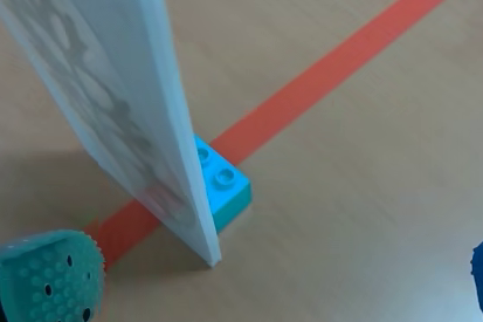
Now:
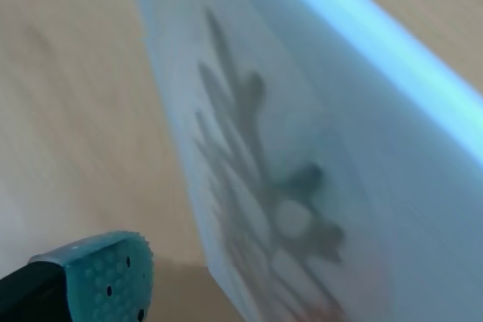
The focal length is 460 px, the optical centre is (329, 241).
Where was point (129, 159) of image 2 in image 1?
[4, 75]
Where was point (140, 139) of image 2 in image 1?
[12, 57]
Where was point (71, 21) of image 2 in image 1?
out of view
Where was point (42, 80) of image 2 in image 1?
out of view
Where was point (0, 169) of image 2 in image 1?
out of view
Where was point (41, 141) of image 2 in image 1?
out of view
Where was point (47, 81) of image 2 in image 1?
out of view
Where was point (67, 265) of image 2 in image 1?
on the gripper
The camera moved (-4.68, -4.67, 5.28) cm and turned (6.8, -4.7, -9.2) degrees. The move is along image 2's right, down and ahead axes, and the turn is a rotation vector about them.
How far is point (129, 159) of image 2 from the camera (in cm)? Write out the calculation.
Match in image 1: (4, 75)
Lens distortion: too large to triangulate
Depth by eye ≈ 21.9 cm
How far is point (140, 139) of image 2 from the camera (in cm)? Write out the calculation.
Match in image 1: (12, 57)
Lens distortion: too large to triangulate
Depth by eye ≈ 22.5 cm
